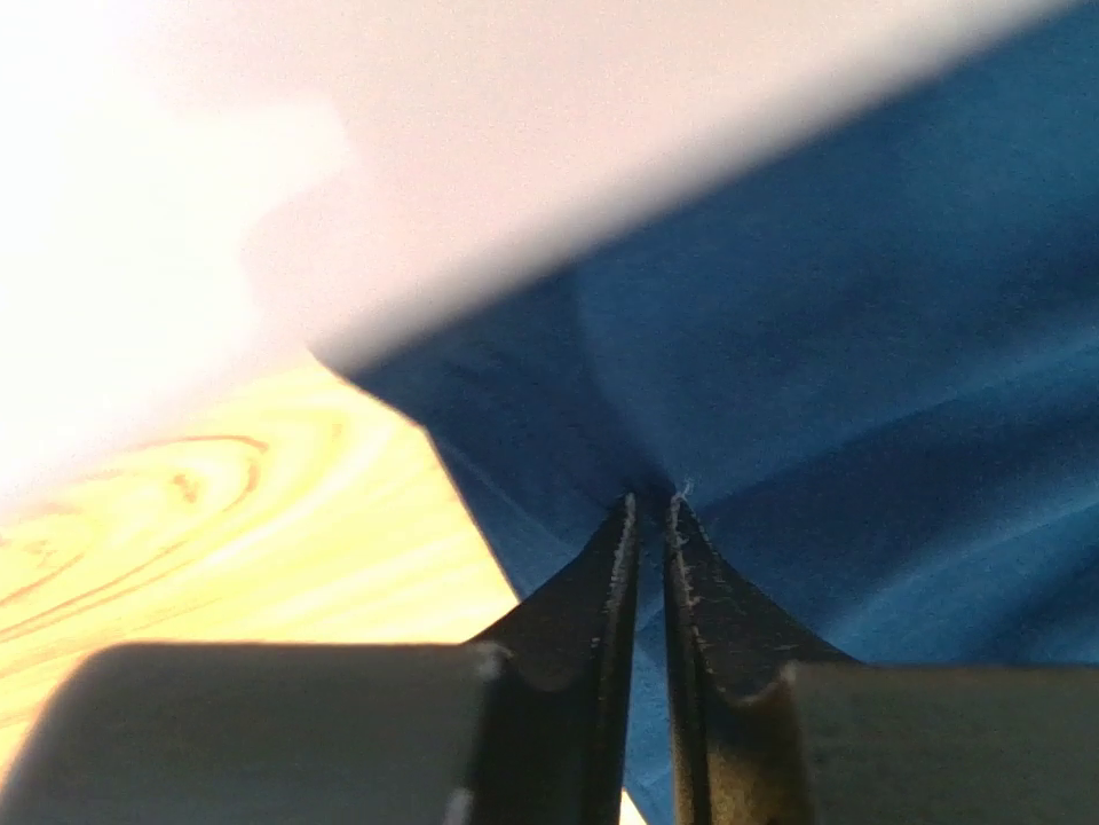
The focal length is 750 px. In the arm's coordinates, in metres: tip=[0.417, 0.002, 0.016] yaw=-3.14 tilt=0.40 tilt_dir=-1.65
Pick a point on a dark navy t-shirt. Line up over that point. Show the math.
Dark navy t-shirt: at (981, 353)
Going straight down, the gripper lands at: (650, 511)
Gap right in the picture ≈ 0.060 m
Gap up in the picture ≈ 0.035 m
Picture right, in the arm's axes = (cos(yaw), sin(yaw)) = (cos(-3.14), sin(-3.14)) = (-1.000, -0.002)
Picture up, in the arm's axes = (-sin(yaw), cos(yaw)) = (0.002, -1.000)
Move = gap right × picture right + gap up × picture up = 0.060 × (-1.000, -0.002) + 0.035 × (0.002, -1.000) = (-0.060, -0.035) m
Target = tip + move = (0.417, 0.002) + (-0.060, -0.035) = (0.357, -0.033) m
Distance to move = √((-0.060)² + (-0.035)²) = 0.069 m
Lined up already (within 0.02 m)? 0.069 ≥ 0.02, so no
